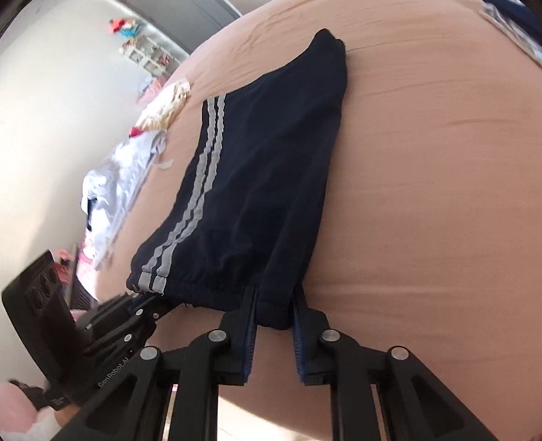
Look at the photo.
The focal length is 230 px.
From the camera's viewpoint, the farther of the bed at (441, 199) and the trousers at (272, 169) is the trousers.
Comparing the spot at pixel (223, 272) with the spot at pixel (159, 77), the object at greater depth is the spot at pixel (159, 77).
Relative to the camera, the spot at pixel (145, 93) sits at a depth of 70.0 inches.
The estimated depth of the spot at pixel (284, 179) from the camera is 6.2 inches.
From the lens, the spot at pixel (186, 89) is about 20.2 inches away.
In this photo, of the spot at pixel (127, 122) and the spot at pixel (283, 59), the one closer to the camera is the spot at pixel (283, 59).
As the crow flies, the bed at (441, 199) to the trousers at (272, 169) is 4.5 inches.
